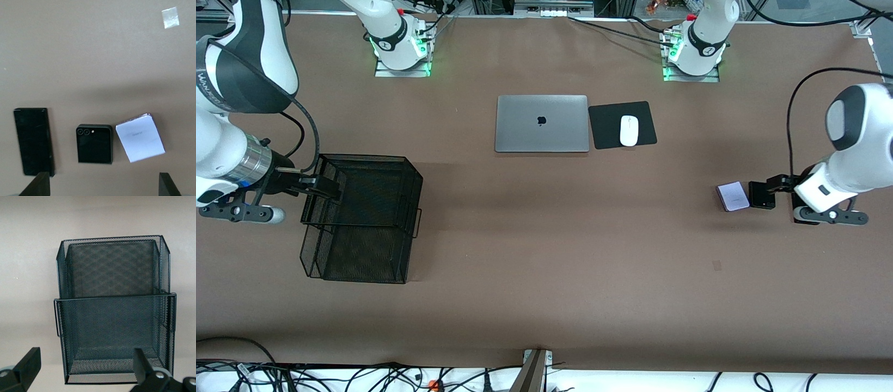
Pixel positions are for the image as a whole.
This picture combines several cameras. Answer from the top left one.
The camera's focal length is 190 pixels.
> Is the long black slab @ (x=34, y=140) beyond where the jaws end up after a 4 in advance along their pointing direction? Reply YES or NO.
YES.
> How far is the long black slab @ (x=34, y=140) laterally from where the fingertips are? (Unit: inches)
Left by 6.4 in.
